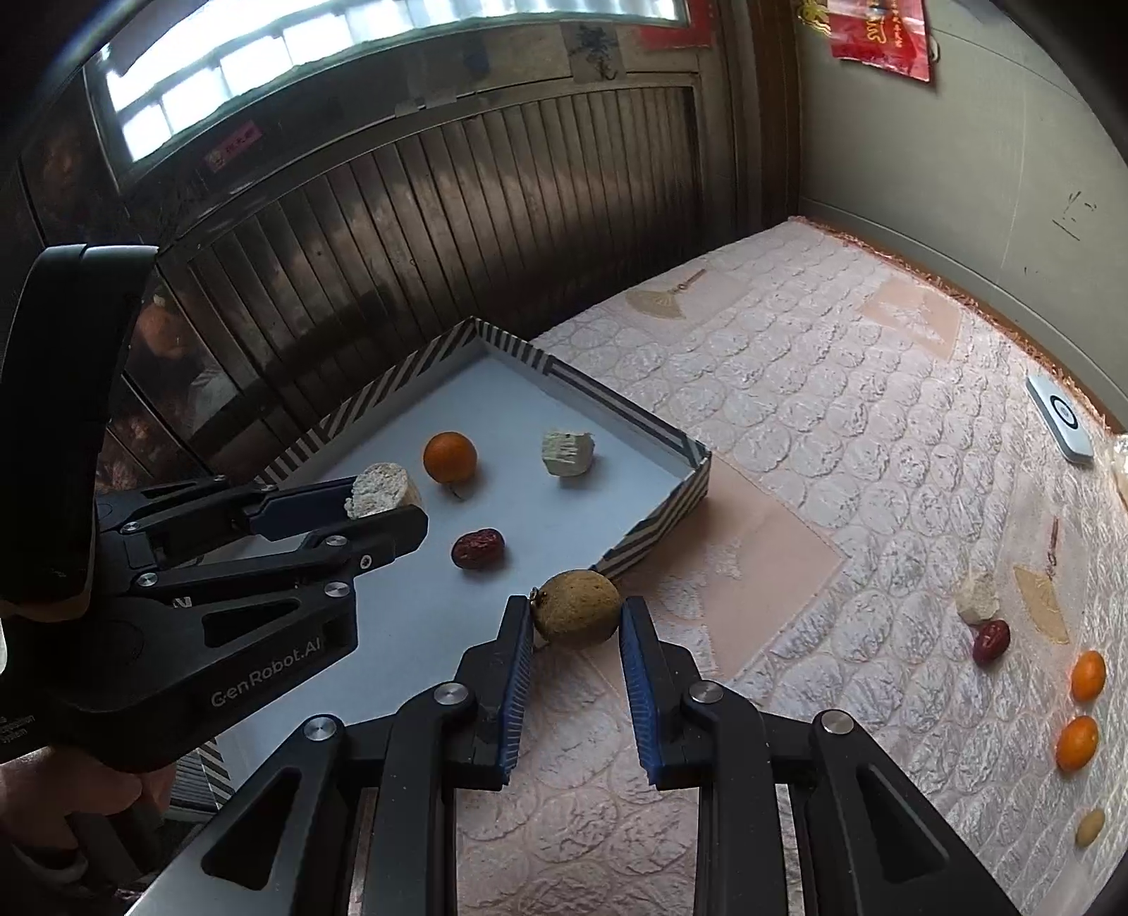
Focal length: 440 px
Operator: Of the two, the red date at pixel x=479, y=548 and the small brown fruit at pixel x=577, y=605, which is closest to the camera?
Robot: I'd say the small brown fruit.
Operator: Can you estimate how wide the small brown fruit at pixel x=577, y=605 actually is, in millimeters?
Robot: It's about 24 millimeters across.
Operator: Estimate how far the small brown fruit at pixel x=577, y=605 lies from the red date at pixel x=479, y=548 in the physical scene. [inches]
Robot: 5 inches or so.
